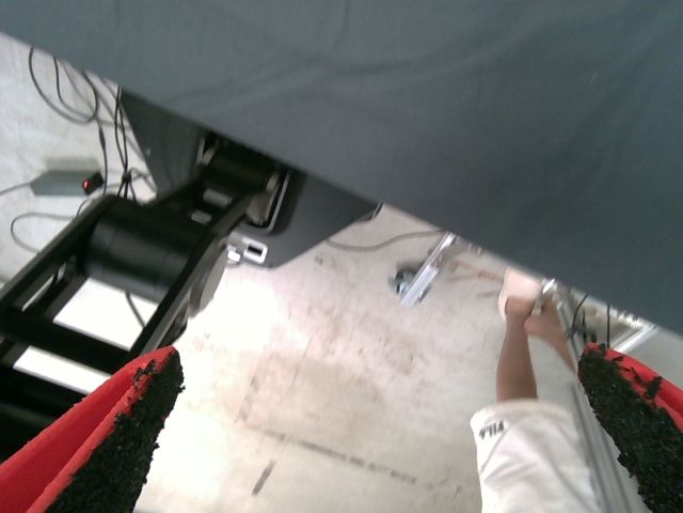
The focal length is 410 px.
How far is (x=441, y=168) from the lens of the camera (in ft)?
0.799

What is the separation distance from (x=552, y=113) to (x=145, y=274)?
456mm

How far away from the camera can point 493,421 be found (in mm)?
912

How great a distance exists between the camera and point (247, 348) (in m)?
1.674

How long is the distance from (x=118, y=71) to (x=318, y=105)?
115 millimetres

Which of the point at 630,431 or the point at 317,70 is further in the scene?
the point at 317,70

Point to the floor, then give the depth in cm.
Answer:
[320, 406], 181.5 cm

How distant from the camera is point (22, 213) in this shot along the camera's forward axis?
1335 millimetres

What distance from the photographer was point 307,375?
1.729m

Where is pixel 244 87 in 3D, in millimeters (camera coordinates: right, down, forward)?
(-58, -92, 229)

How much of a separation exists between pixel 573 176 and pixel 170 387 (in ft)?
0.781

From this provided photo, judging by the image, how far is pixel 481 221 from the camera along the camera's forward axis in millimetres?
260

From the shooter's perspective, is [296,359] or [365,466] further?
[365,466]

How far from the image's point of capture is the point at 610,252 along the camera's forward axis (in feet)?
0.862

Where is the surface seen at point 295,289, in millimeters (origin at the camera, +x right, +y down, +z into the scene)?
(-195, 140, 1506)

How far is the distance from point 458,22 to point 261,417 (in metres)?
1.942

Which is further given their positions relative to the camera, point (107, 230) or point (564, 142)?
point (107, 230)

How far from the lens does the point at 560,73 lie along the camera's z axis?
208 millimetres
